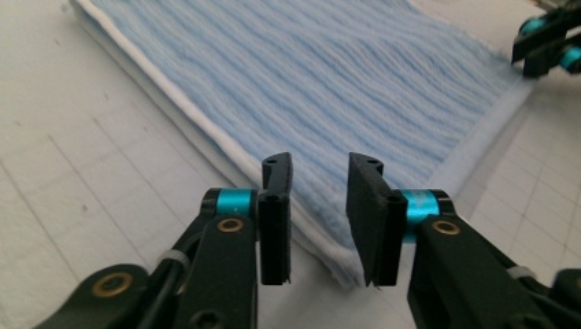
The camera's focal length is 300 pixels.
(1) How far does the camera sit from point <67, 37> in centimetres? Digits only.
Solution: 17.8
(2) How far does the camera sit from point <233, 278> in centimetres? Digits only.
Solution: 5.5
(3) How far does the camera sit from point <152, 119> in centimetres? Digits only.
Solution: 15.4
